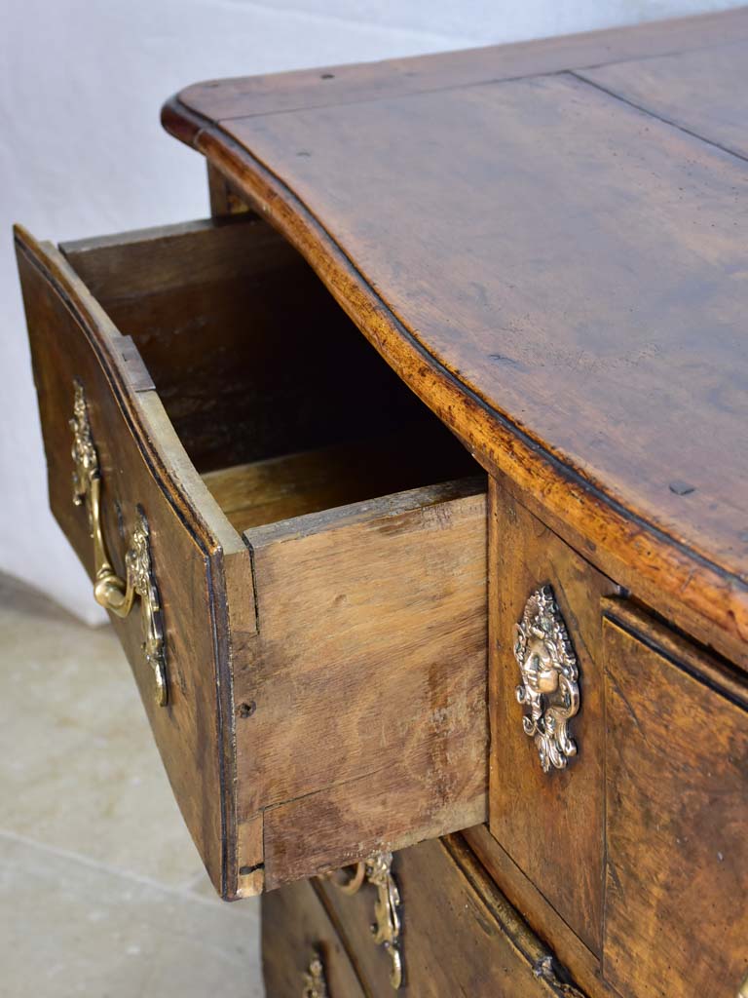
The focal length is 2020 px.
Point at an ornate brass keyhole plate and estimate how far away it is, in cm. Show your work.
Pixel: (546, 677)
Opposite edges: (539, 590), (554, 767)
Span in the image = sqrt((554 - 539)^2 + (767 - 590)^2) = 178 px
Physical span: about 8.6 cm
Depth = focal length * physical span / span in the image = 2020 * 8.6 / 178 = 97.6 cm
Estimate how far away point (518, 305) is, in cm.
102.5
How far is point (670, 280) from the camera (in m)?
1.04
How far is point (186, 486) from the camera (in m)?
1.01
